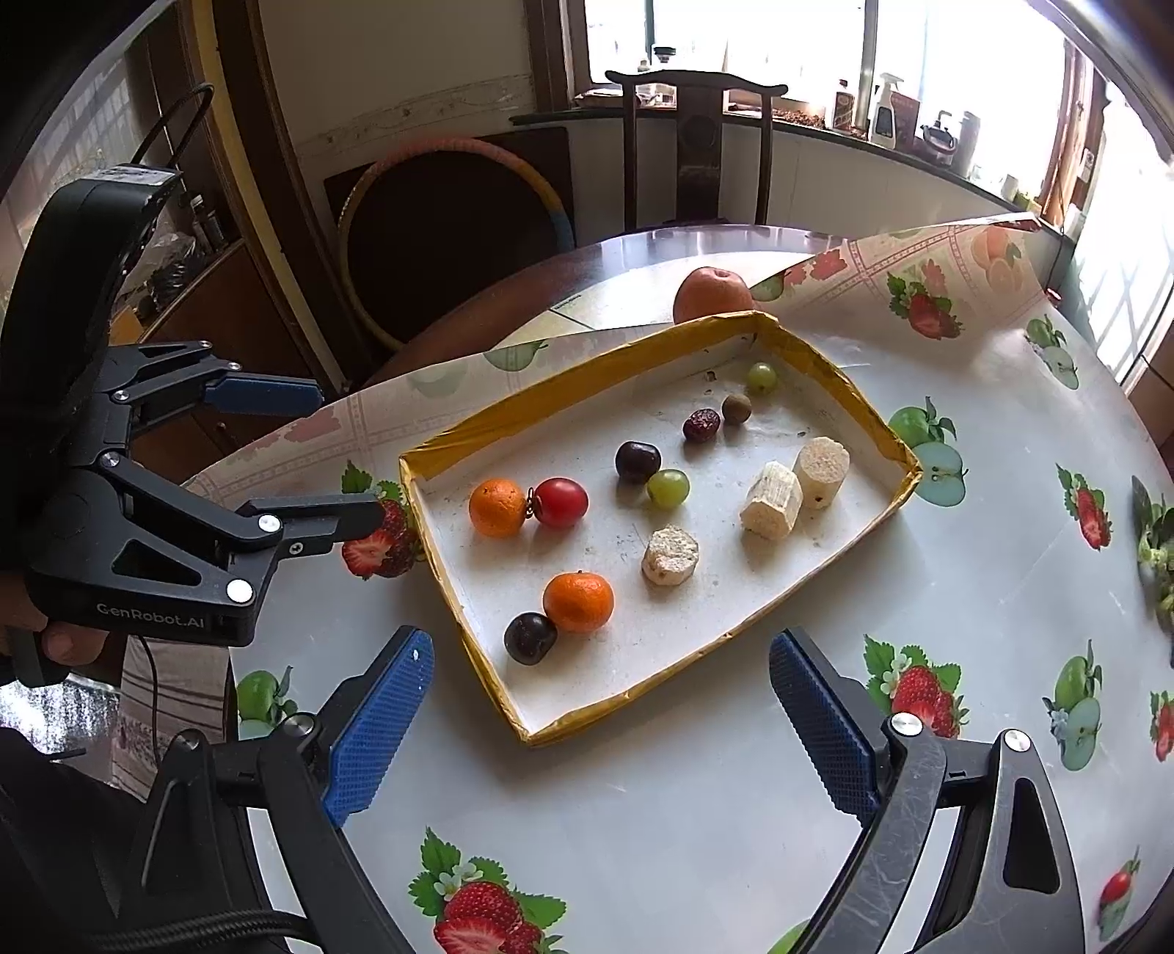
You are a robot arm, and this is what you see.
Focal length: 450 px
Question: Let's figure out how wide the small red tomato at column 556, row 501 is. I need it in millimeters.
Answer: 31 millimeters

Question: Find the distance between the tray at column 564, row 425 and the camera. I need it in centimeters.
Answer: 31.5 centimeters

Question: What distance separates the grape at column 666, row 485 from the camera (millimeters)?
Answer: 268 millimeters

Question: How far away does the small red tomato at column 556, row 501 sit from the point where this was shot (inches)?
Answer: 10.2 inches

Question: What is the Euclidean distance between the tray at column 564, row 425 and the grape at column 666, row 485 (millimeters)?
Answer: 91 millimeters

